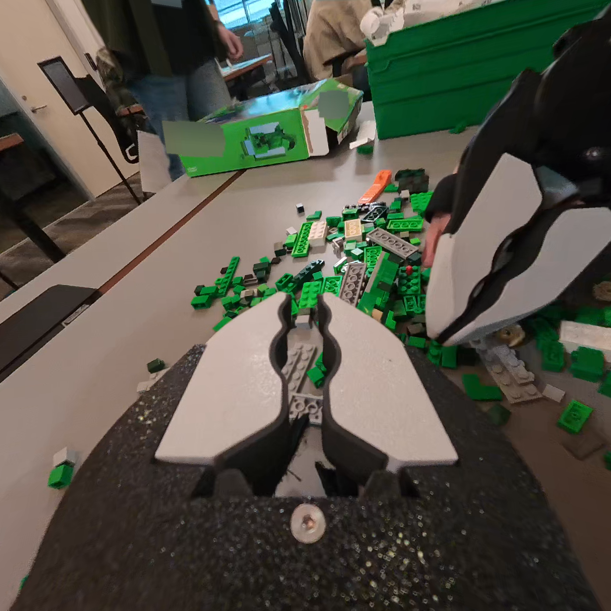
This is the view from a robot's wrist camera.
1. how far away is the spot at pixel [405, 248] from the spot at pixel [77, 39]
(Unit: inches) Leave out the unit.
186.9
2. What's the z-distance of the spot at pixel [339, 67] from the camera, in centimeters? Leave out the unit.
171.7
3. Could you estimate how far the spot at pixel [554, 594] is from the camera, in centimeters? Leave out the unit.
4.3
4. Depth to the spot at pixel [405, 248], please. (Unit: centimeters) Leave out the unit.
26.3
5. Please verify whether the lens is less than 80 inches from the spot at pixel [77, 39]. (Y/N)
N
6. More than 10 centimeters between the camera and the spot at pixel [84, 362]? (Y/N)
Y
